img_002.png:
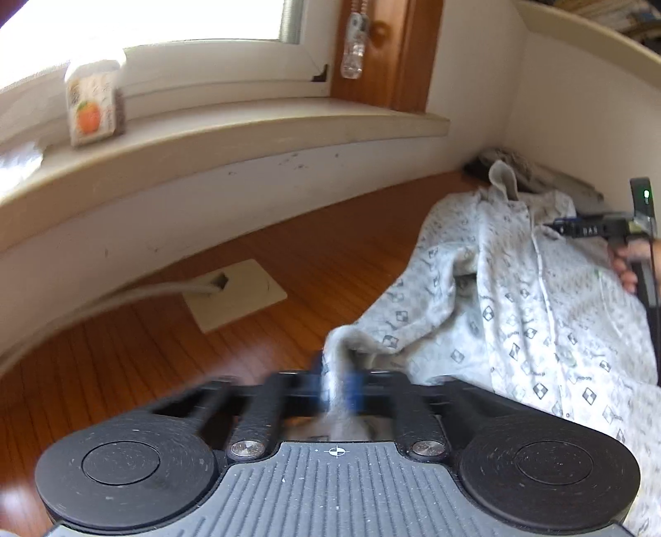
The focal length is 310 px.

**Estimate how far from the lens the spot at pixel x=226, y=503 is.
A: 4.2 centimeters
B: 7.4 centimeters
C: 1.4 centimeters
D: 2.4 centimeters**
A

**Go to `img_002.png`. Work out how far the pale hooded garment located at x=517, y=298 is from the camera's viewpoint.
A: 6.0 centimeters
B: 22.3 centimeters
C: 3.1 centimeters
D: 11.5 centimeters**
B

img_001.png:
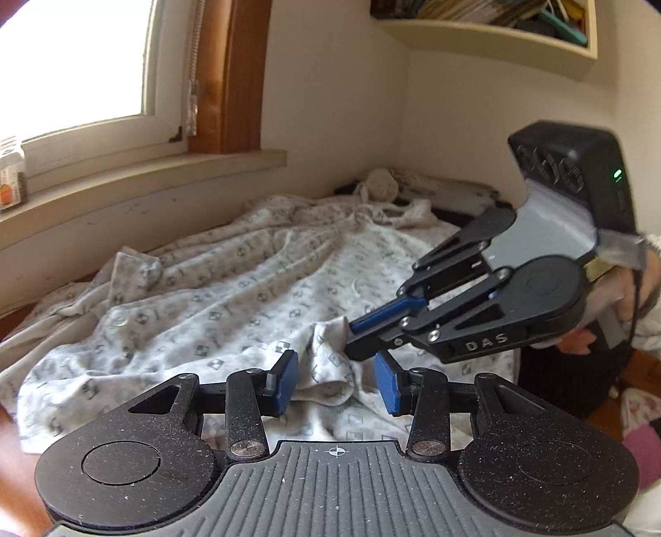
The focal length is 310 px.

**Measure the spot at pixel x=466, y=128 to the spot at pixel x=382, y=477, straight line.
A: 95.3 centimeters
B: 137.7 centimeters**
A

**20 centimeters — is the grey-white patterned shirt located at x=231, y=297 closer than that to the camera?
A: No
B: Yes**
A

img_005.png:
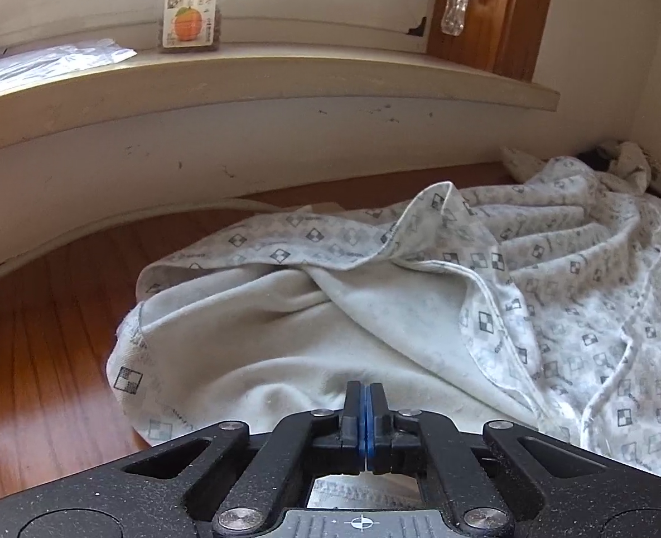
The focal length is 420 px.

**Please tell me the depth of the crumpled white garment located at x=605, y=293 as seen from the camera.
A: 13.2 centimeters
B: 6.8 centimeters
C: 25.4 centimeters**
C

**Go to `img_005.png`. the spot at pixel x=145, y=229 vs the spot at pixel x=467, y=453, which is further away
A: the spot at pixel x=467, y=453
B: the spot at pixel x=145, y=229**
B

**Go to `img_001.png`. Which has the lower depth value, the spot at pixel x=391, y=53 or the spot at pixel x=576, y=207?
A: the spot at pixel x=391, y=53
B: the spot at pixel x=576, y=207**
B

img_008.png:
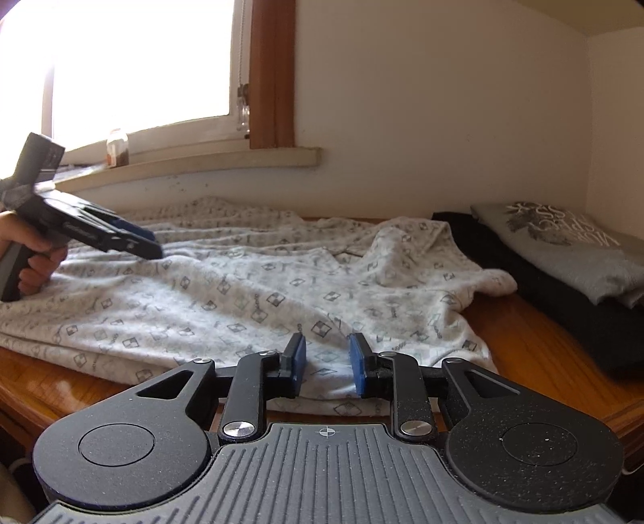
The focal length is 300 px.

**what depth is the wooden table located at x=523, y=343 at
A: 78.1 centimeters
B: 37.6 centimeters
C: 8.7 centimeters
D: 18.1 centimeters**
D

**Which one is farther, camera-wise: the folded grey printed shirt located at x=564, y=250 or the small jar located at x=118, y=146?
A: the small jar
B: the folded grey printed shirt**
A

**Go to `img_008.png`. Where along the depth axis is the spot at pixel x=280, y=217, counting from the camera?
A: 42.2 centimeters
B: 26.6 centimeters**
A

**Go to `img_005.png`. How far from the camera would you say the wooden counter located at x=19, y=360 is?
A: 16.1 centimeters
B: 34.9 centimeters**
A

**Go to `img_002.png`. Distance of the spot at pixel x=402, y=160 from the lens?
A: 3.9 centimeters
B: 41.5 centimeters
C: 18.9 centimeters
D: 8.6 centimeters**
B

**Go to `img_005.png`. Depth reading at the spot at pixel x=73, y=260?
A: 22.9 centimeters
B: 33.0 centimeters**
A

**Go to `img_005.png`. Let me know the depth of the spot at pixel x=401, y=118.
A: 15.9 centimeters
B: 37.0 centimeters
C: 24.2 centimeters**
B

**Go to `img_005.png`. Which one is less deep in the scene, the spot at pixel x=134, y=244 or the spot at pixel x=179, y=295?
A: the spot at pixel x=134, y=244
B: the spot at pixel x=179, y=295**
B

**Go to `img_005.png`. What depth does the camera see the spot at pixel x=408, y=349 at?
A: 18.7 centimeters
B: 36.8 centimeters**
A

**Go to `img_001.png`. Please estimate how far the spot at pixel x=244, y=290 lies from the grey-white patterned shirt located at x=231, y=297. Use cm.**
1.8 centimeters

